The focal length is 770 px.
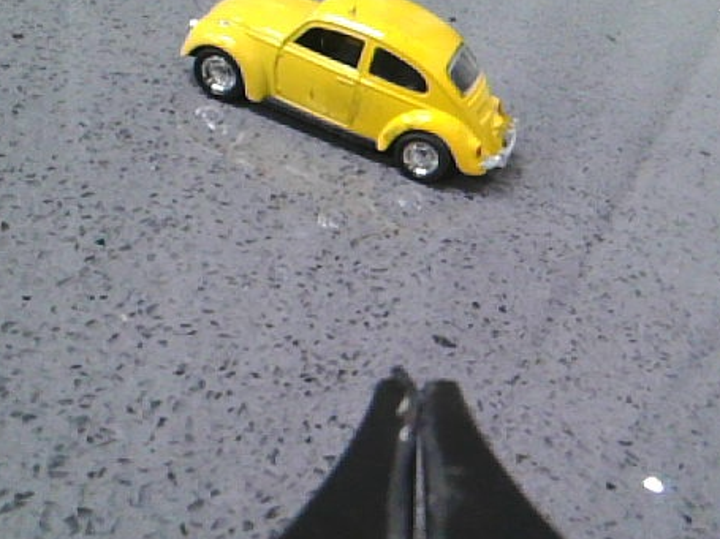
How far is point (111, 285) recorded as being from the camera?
0.184 m

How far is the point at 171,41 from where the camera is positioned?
0.273m

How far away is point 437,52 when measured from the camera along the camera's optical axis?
0.230 meters

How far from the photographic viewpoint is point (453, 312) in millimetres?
205

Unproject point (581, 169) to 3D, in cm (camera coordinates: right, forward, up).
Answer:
(8.1, 27.8, 3.6)

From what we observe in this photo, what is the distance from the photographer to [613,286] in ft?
0.753

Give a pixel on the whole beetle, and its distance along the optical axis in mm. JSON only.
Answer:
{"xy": [352, 78], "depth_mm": 234}

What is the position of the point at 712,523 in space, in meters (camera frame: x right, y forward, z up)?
(0.079, 0.172, -0.057)

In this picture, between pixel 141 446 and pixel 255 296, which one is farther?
pixel 255 296

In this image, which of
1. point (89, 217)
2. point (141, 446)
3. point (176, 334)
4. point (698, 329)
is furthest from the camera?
point (698, 329)

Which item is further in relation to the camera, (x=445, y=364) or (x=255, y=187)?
(x=255, y=187)

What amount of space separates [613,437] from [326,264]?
8.4 cm

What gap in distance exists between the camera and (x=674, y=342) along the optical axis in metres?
0.217

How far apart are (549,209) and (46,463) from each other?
0.168m

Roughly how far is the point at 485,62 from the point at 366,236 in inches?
5.67

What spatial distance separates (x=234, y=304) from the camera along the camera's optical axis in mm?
188

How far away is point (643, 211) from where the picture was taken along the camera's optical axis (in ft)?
0.877
